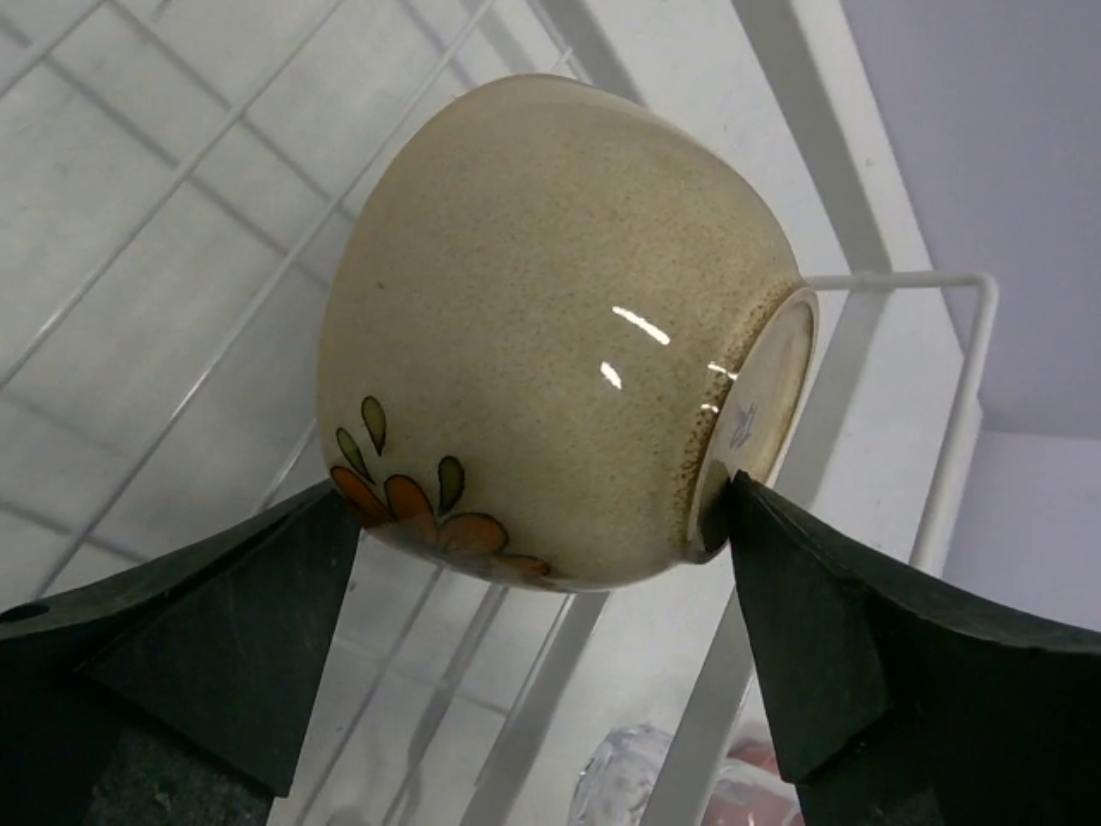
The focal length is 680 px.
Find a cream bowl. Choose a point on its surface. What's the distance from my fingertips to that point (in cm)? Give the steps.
Where the fingertips would meet: pixel (539, 493), depth ~ 14.9 cm
Cream bowl: pixel (551, 329), depth ~ 10.4 cm
Forward = object depth - fingertip depth = 10.4 - 14.9 = -4.5 cm
Right of the fingertips ~ 0.3 cm
Down from the fingertips ~ -3.1 cm
Total distance = sqrt(forward**2 + right**2 + down**2) = sqrt((-4.5)**2 + 0.3**2 + (-3.1)**2) = 5.5 cm
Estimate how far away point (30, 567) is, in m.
0.15
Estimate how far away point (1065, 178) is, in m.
0.44
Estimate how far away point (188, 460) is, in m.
0.18
